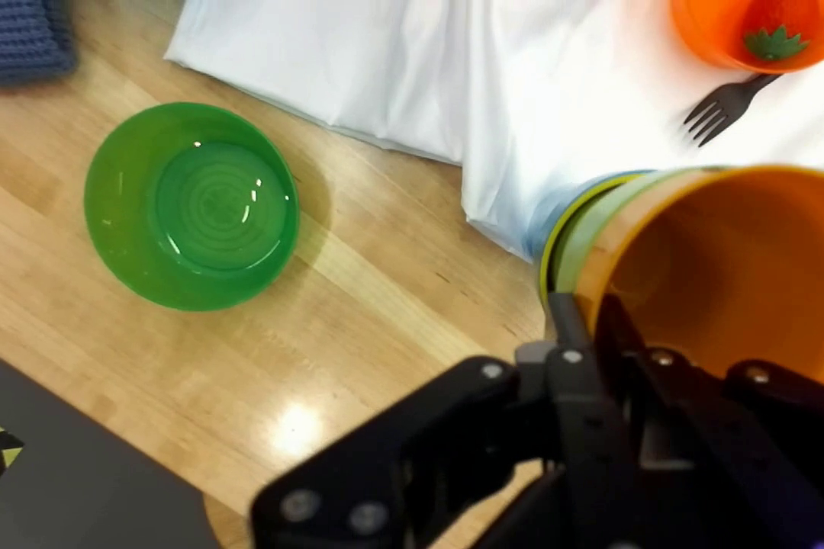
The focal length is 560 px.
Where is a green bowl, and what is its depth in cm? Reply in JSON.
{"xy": [190, 197], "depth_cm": 36.5}
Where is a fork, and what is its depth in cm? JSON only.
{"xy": [722, 107], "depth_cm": 37.3}
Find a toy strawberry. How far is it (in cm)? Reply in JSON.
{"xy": [790, 29], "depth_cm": 33.5}
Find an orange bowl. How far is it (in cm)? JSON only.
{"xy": [719, 36], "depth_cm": 35.6}
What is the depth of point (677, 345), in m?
0.241
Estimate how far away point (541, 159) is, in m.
0.372
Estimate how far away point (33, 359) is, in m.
0.377
